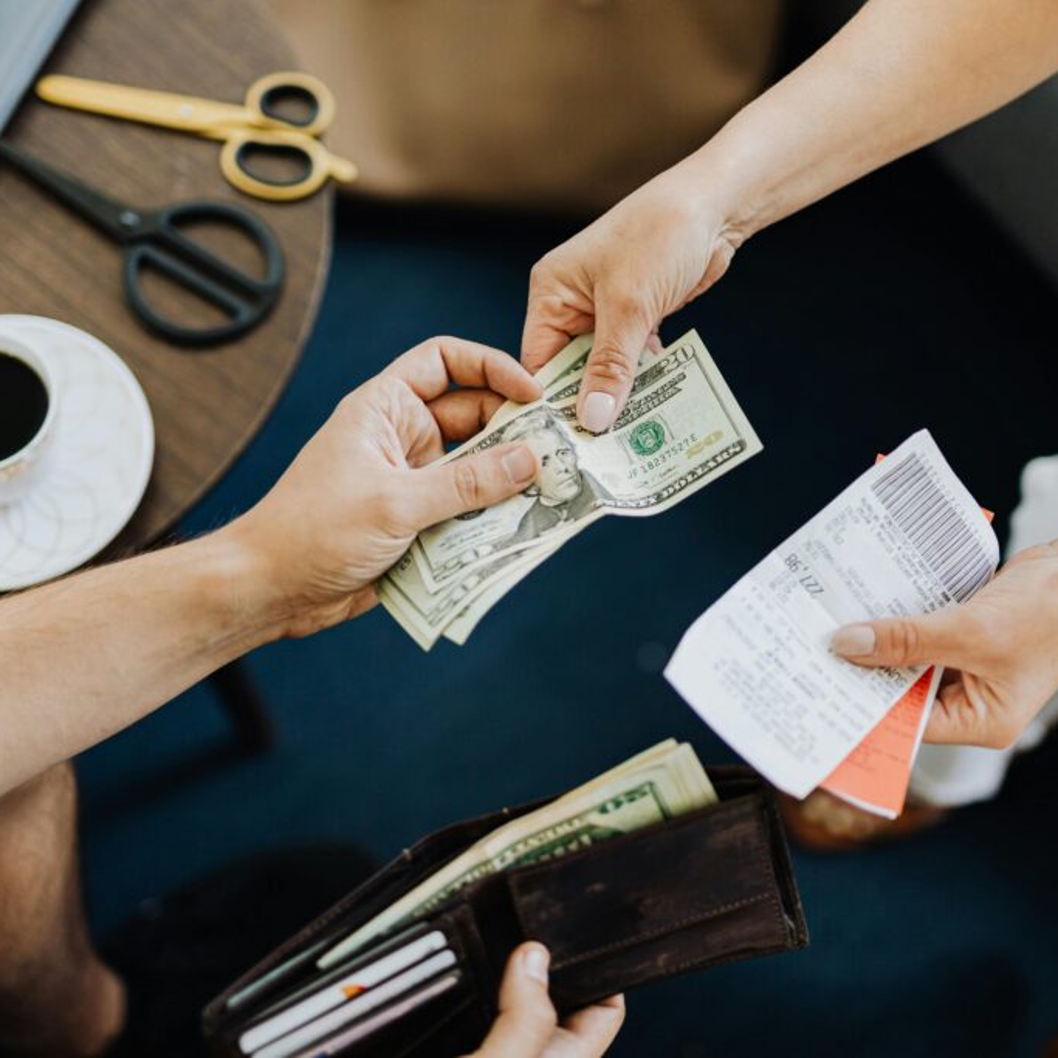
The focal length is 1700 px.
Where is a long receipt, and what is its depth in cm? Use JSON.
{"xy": [824, 592], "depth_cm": 71.6}
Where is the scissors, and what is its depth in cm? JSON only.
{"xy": [228, 124], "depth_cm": 77.7}
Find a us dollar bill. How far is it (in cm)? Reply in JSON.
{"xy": [553, 835], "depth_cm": 70.8}
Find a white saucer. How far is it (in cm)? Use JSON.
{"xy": [41, 516], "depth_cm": 71.5}
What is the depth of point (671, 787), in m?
0.70
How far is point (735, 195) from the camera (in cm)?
77.7
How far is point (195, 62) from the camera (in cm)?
78.9
